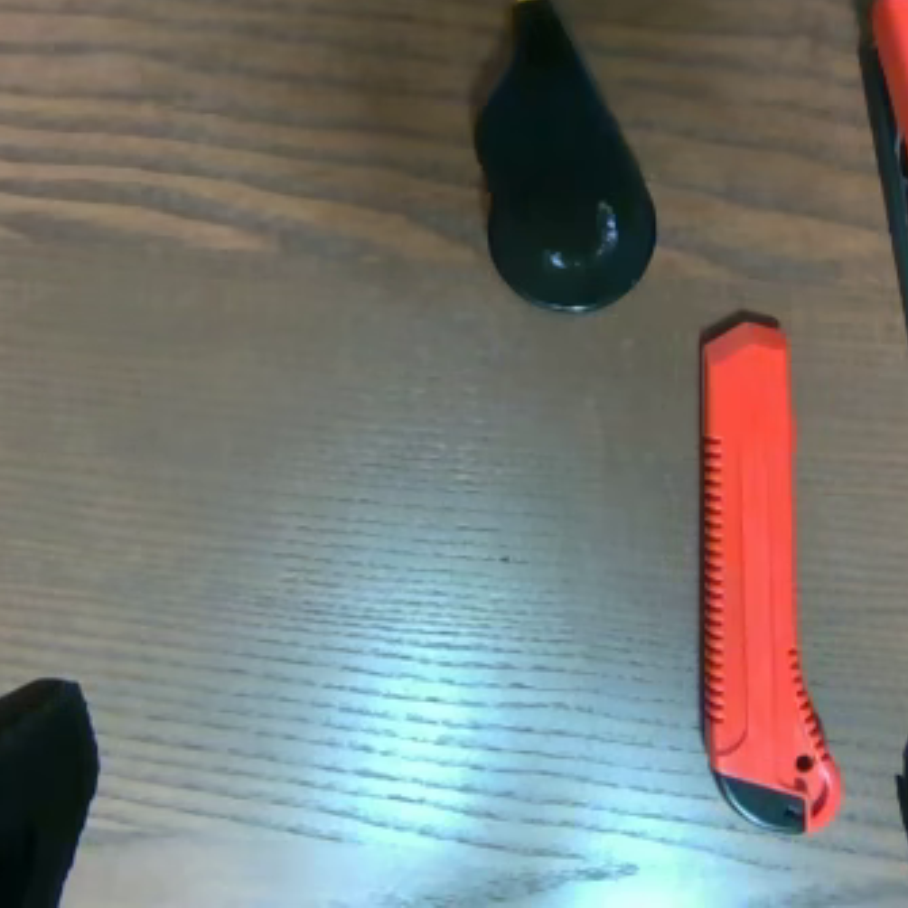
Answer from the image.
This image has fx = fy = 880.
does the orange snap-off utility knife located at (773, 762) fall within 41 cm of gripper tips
yes

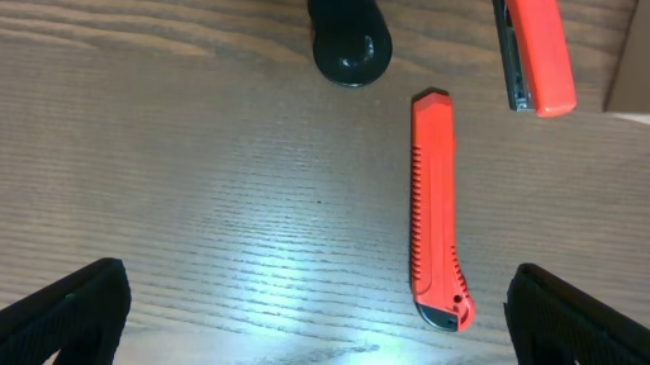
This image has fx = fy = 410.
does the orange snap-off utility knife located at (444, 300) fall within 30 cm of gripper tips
yes

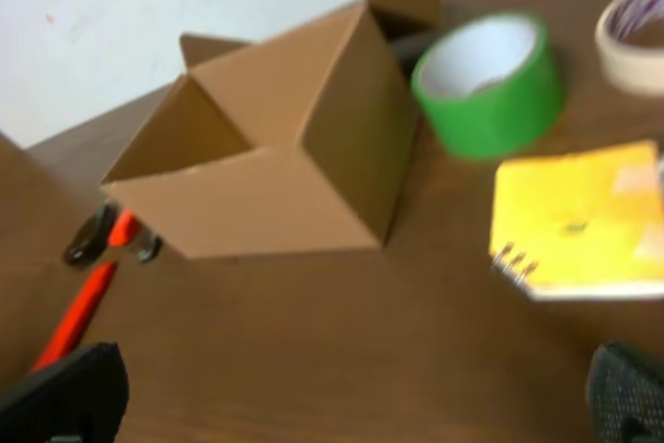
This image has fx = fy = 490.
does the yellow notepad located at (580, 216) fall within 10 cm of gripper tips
no

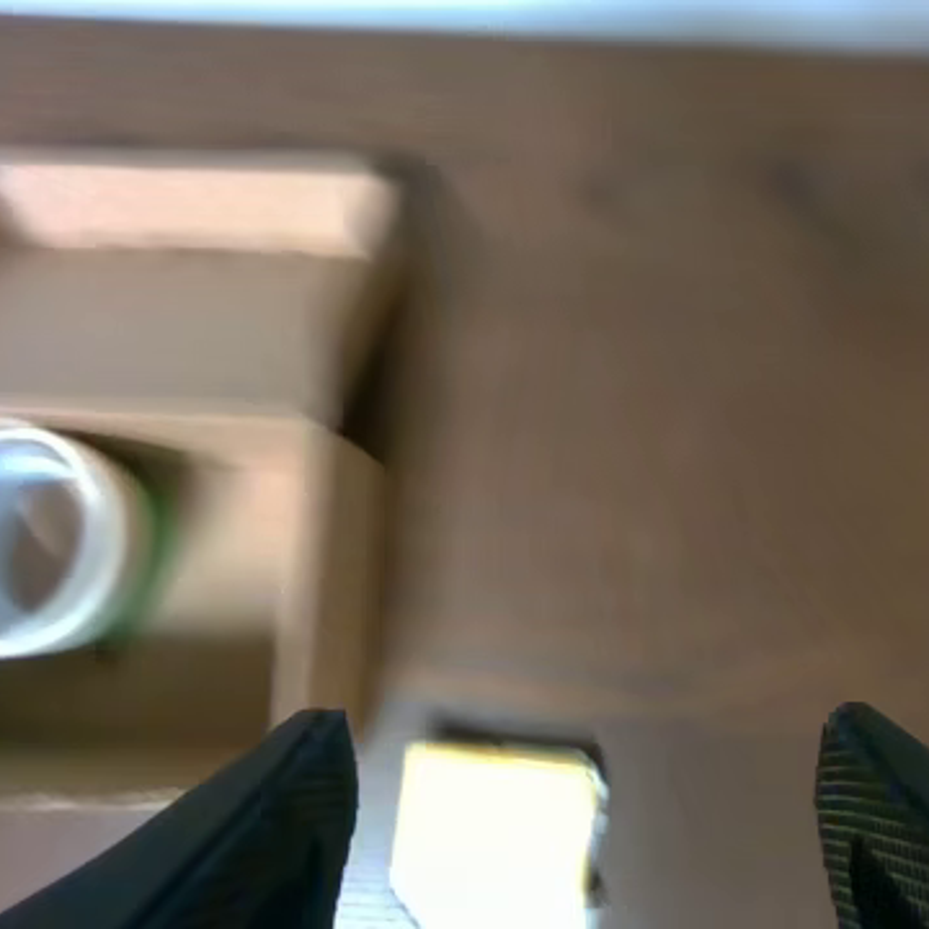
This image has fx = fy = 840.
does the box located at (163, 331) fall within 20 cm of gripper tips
no

